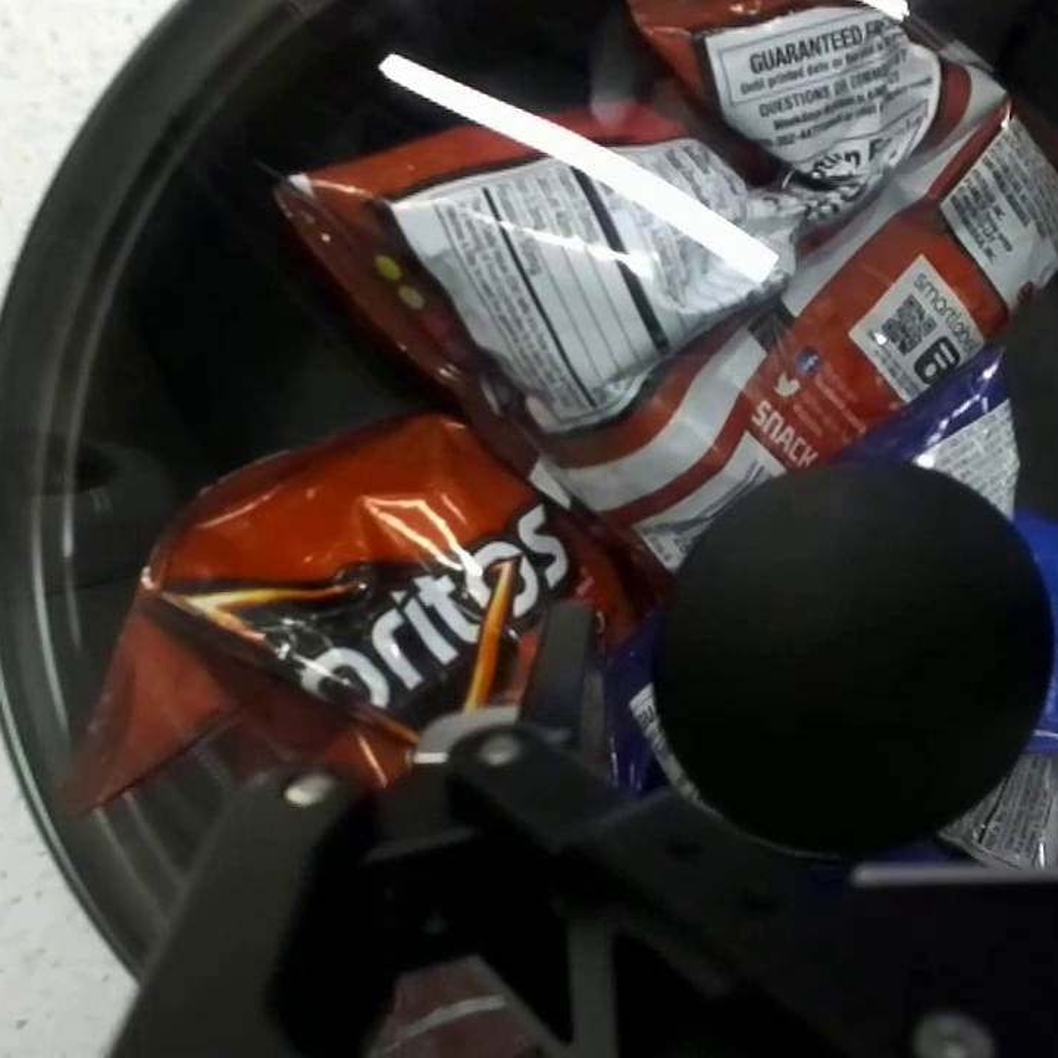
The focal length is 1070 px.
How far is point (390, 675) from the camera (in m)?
0.20
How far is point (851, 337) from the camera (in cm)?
21.7
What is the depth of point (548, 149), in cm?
19.1
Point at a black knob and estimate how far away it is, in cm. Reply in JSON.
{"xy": [854, 663], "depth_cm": 14.6}
